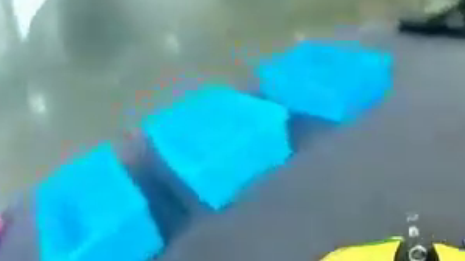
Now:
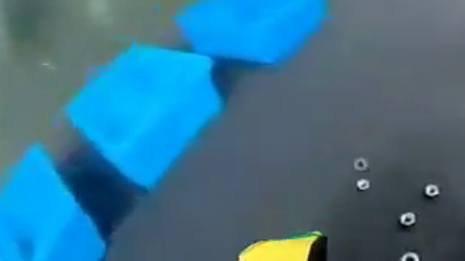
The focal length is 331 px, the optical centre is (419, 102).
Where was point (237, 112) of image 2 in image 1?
[303, 160]
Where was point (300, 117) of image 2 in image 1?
[361, 172]
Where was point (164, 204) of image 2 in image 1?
[225, 224]
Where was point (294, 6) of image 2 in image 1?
[364, 75]
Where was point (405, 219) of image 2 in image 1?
out of view
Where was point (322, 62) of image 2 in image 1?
[384, 128]
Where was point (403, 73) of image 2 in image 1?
[456, 145]
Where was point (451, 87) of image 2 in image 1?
out of view
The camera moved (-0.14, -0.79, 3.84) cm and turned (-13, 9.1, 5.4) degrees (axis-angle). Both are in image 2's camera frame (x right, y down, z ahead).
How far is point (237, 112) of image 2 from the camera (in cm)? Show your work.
In image 1: (303, 160)
Lens distortion: too large to triangulate
Depth by eye ≈ 26.1 cm
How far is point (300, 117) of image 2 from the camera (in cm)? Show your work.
In image 1: (361, 172)
Lens distortion: too large to triangulate
Depth by eye ≈ 25.8 cm
